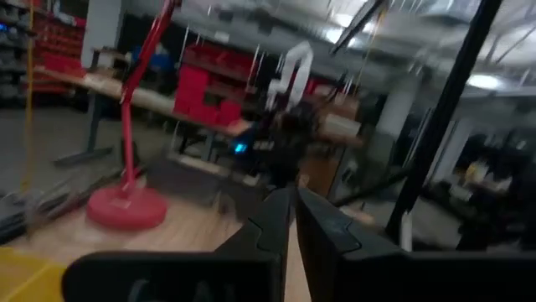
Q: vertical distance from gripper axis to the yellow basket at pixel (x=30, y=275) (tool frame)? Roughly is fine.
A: 0.18 metres down
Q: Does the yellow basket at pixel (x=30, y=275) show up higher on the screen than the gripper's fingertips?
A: no
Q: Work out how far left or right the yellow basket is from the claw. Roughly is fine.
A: 0.28 metres to the left
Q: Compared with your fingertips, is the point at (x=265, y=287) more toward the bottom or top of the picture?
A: bottom
